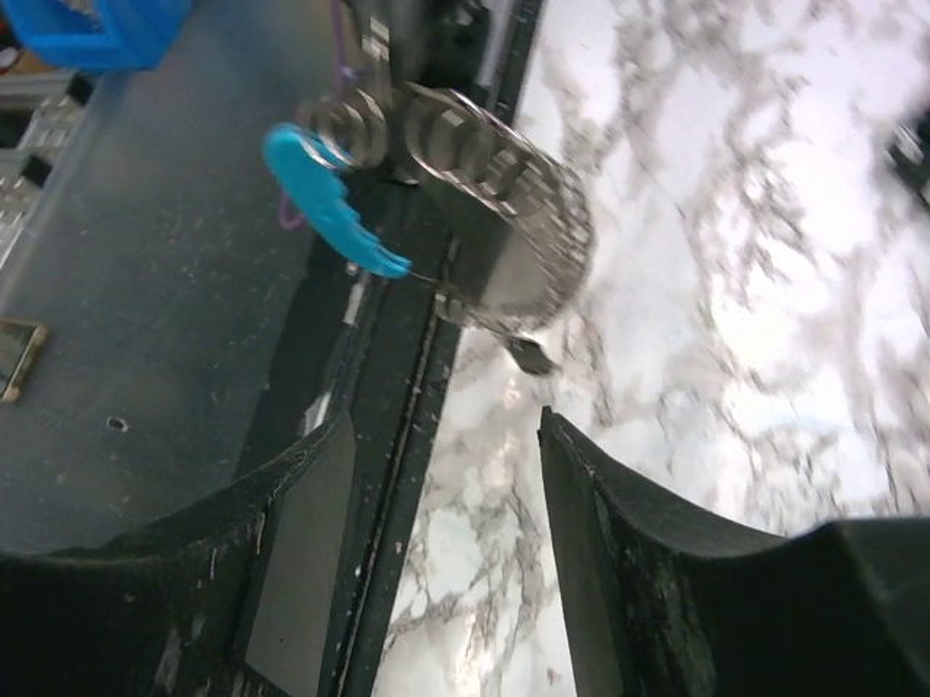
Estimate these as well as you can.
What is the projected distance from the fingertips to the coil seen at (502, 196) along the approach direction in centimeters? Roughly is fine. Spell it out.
six centimetres
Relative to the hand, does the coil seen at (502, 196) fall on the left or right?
right
